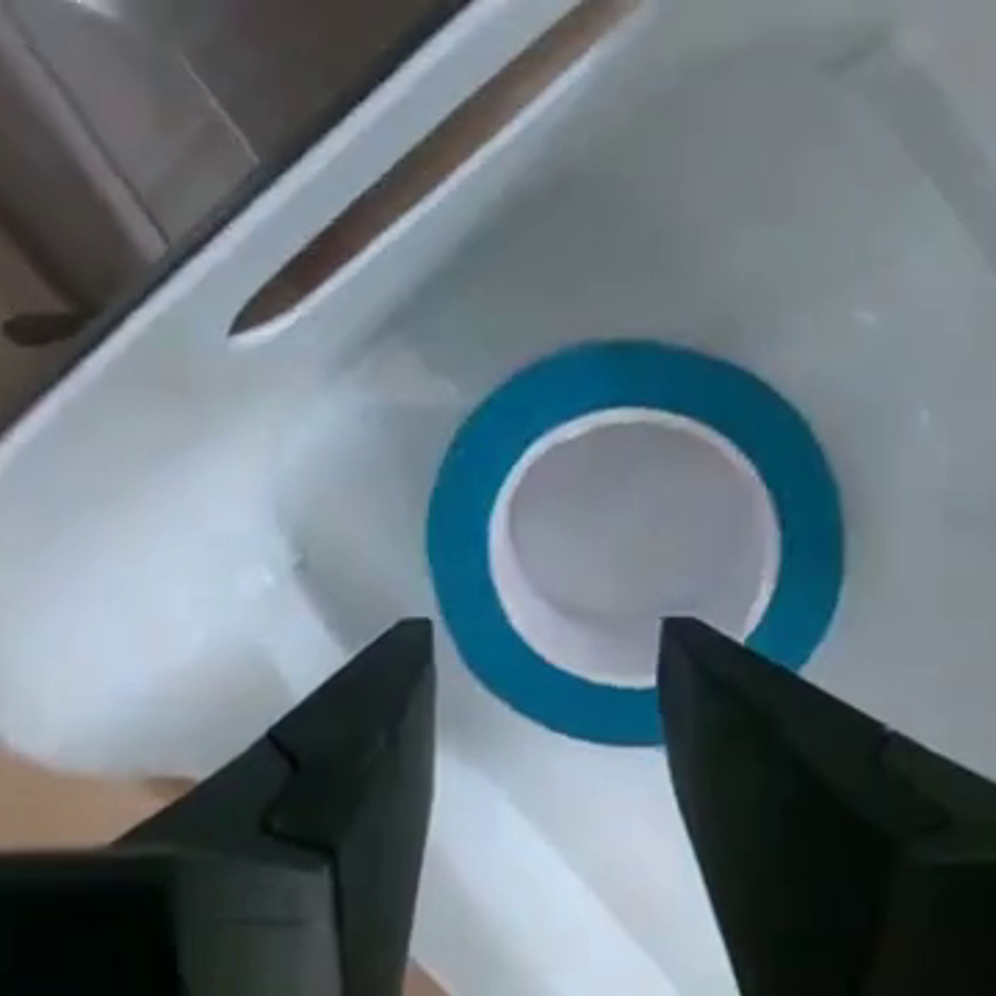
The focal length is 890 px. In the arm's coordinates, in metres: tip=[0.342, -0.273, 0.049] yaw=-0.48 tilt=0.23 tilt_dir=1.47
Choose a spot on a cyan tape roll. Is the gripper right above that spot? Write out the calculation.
Cyan tape roll: at (637, 540)
Where the gripper would land: (554, 571)
Gap right in the image ≈ 0.014 m
Gap up in the image ≈ 0.006 m
Image right, in the arm's axes = (cos(yaw), sin(yaw)) = (cos(-0.48), sin(-0.48)) = (0.887, -0.462)
Image up, in the arm's axes = (-sin(yaw), cos(yaw)) = (0.462, 0.887)
Move = gap right * image right + gap up * image up = 0.014 * (0.887, -0.462) + 0.006 * (0.462, 0.887) = (0.015, -0.001) m
Target = tip + move = (0.342, -0.273) + (0.015, -0.001) = (0.357, -0.274) m
Distance to move = sqrt(0.015^2 + (-0.001)^2) = 0.015 m
Lined up (within 0.02 m)? 0.015 < 0.02, so yes
